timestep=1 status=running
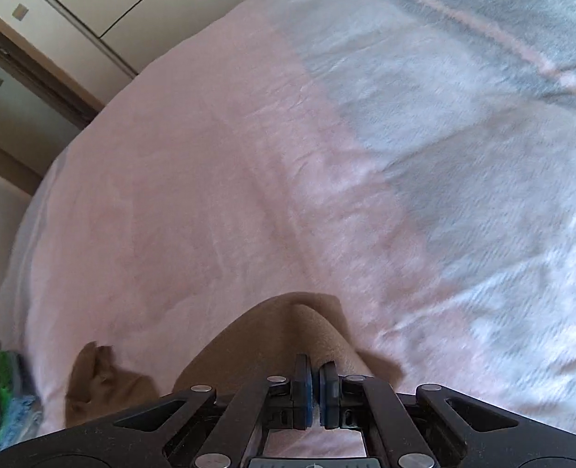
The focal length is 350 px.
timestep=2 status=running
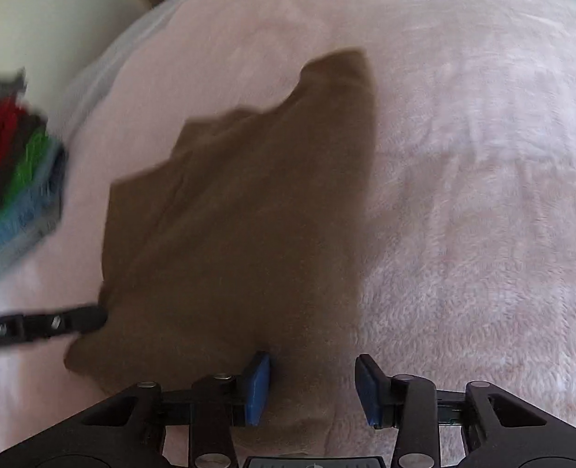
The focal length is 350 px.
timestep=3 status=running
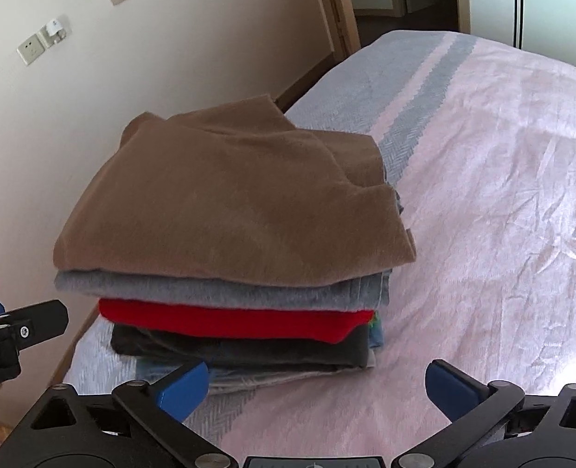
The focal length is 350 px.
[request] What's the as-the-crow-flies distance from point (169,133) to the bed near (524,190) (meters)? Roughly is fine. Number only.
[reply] 0.54
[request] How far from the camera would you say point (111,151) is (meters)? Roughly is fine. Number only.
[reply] 1.19
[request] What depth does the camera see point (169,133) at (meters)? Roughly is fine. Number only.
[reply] 0.32
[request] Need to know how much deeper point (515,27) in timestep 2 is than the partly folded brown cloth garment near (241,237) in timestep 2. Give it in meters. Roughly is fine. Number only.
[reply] 0.03
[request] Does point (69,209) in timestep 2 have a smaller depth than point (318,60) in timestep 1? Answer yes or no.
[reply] Yes
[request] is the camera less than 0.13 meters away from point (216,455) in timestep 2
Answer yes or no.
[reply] Yes
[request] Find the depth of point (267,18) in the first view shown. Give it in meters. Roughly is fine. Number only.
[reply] 0.69
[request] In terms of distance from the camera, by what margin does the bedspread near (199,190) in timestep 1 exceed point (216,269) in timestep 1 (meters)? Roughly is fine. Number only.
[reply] 0.09
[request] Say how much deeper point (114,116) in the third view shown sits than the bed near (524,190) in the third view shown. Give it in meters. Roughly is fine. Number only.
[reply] 0.66
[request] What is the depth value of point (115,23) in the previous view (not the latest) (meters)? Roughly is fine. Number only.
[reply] 1.52
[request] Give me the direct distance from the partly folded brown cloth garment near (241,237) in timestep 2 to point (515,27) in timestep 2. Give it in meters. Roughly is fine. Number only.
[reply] 0.29
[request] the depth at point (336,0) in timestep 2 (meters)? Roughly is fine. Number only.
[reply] 0.34
